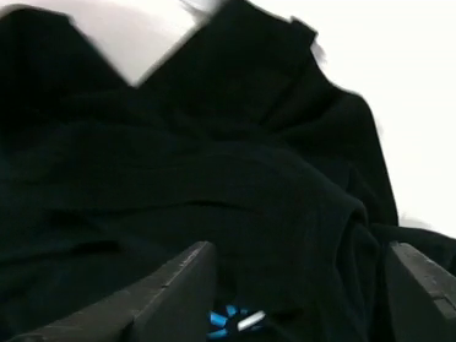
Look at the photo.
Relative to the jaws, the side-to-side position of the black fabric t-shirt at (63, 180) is 4.3 inches left.
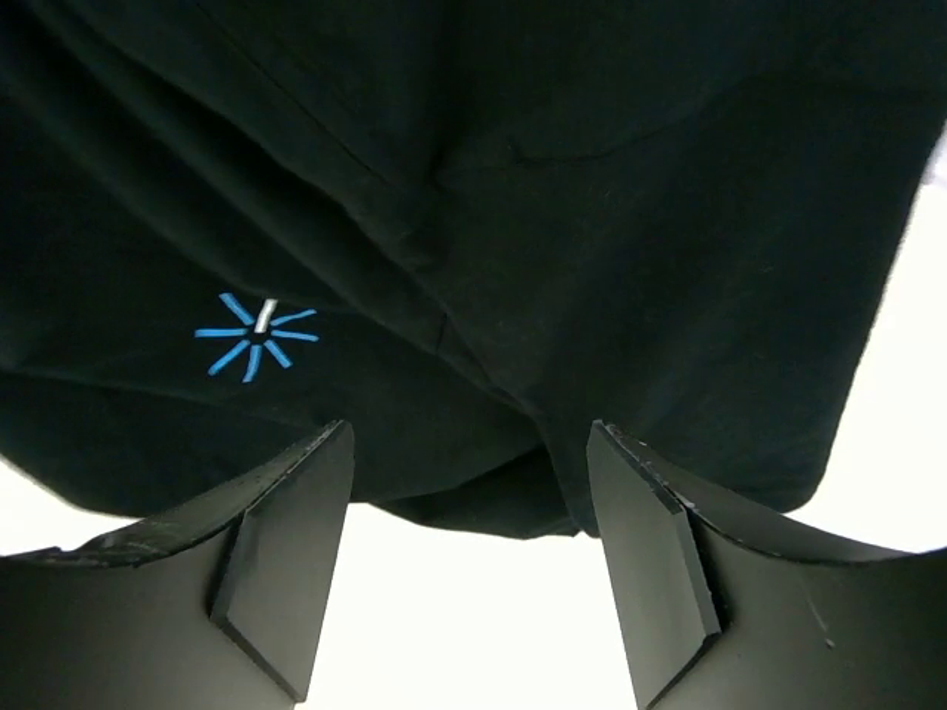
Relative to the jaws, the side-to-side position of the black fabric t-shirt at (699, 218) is 2.8 inches right.
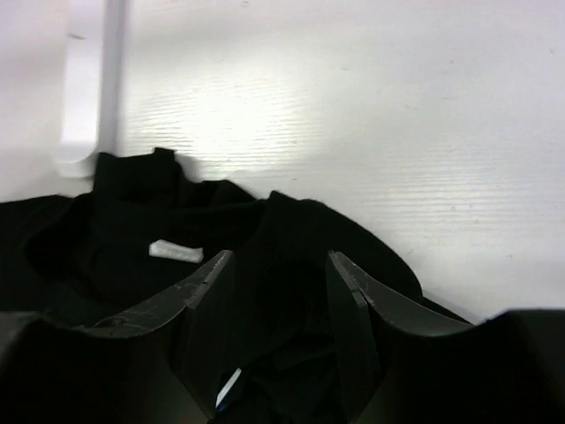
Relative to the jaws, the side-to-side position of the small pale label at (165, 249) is 2.8 inches left.
